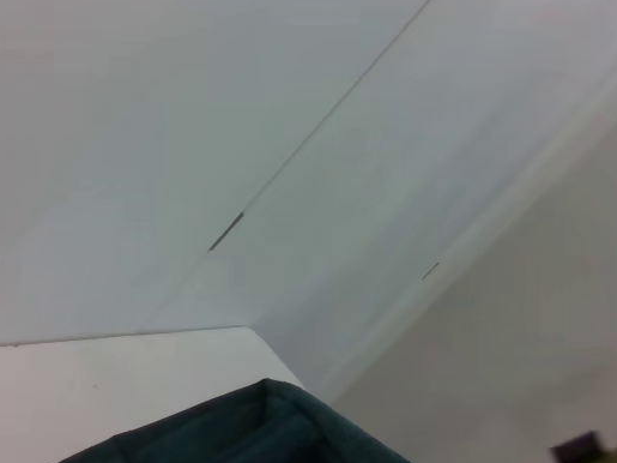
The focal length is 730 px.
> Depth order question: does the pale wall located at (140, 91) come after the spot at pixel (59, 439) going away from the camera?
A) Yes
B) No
B
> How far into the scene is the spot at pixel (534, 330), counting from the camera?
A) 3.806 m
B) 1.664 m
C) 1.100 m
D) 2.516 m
B
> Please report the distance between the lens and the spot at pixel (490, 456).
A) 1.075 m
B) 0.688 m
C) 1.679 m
C
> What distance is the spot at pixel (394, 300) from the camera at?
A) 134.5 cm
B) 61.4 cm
A
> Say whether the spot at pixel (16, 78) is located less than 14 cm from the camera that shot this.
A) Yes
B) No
B
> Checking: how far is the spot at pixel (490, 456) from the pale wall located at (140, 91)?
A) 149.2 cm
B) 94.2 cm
A
